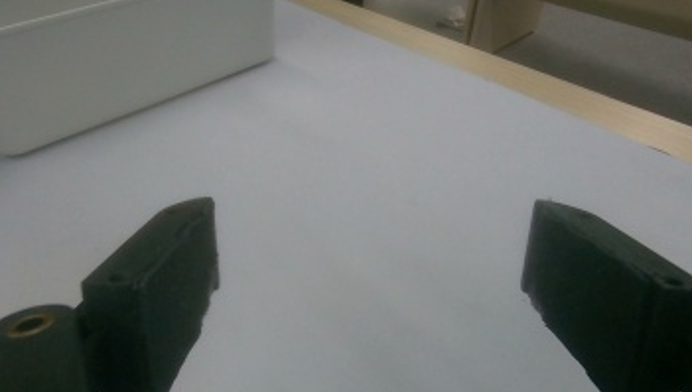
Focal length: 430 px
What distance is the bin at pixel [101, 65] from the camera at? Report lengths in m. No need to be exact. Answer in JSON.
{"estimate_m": 0.32}
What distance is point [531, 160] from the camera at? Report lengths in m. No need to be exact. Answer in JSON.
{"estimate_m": 0.33}
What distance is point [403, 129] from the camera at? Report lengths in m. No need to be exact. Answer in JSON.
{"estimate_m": 0.35}
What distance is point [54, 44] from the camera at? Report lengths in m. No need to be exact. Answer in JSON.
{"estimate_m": 0.29}
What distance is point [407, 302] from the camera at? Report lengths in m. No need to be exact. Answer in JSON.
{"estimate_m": 0.23}
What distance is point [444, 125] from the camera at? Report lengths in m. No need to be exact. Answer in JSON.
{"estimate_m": 0.36}
